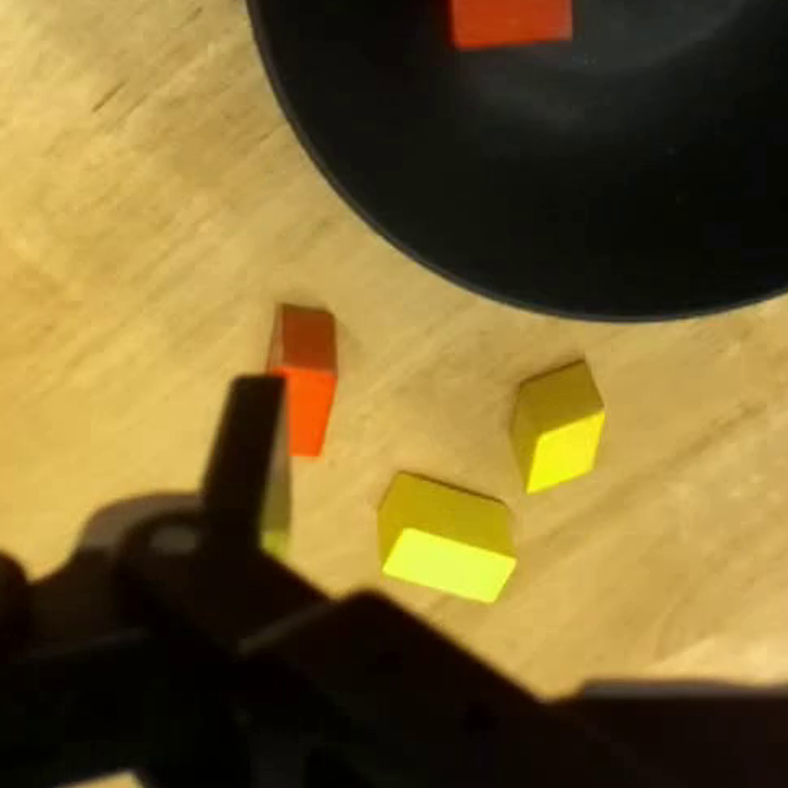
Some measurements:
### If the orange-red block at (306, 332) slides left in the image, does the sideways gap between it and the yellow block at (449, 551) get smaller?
no

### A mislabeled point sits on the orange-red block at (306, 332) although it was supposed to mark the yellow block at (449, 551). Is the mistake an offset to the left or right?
left

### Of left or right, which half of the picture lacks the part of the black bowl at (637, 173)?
left

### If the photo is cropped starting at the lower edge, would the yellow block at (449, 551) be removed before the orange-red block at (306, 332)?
yes

